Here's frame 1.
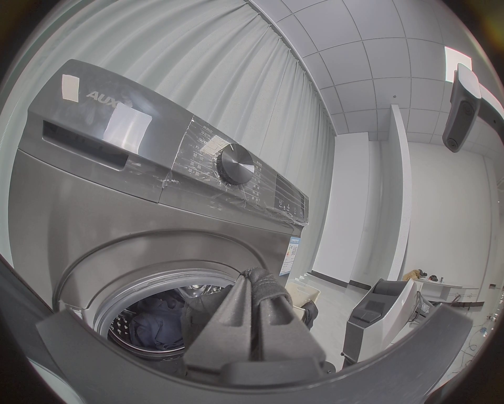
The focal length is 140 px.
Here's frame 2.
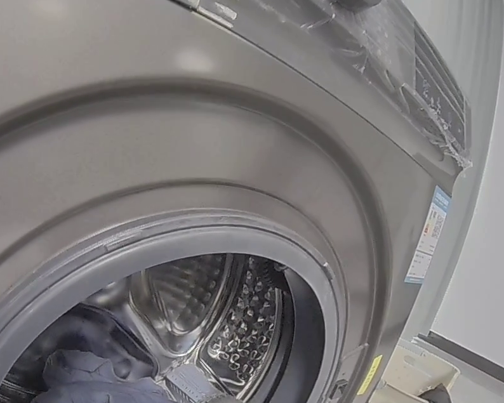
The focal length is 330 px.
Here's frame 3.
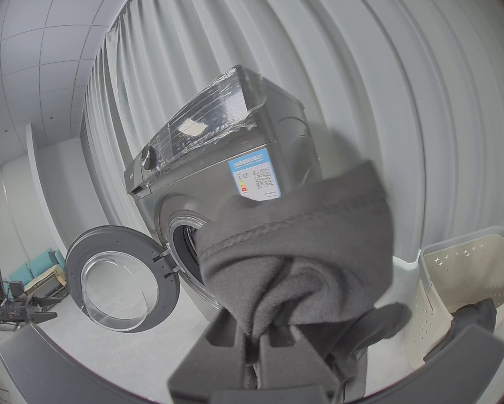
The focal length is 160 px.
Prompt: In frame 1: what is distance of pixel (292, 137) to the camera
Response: 129 cm.

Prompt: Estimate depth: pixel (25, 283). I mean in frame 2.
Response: 12 cm.

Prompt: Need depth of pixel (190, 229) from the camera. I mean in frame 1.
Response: 16 cm.

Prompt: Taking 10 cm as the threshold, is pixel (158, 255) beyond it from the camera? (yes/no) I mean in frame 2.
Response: Yes.

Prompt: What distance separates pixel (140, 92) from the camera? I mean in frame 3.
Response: 94 cm.

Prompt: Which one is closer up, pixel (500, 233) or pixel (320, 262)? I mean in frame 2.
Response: Pixel (320, 262).

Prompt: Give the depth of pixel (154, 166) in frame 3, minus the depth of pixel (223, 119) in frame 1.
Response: -39 cm.

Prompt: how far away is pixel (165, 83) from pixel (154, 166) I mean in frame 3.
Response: 91 cm.

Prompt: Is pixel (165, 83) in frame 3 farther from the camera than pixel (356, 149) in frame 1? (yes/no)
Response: No.

